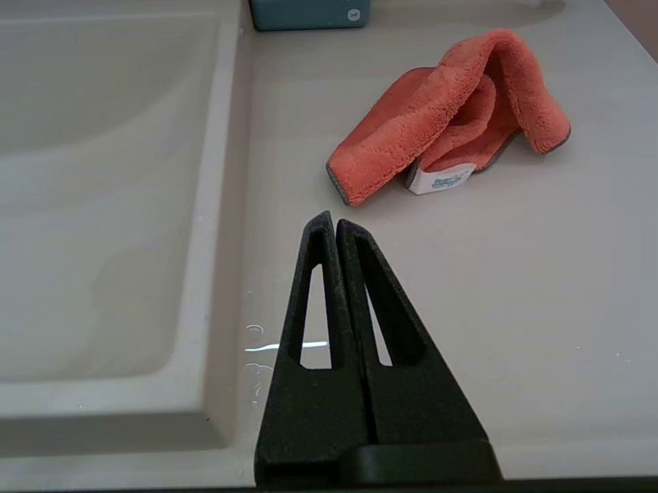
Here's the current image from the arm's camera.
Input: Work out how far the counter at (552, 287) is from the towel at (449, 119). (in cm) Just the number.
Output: 12.7
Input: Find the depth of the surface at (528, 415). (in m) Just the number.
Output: 0.240
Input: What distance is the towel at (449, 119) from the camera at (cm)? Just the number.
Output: 29.1
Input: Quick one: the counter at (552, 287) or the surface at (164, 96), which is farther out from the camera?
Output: surface at (164, 96)
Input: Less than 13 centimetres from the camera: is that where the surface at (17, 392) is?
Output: no
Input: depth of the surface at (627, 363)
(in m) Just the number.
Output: 0.258
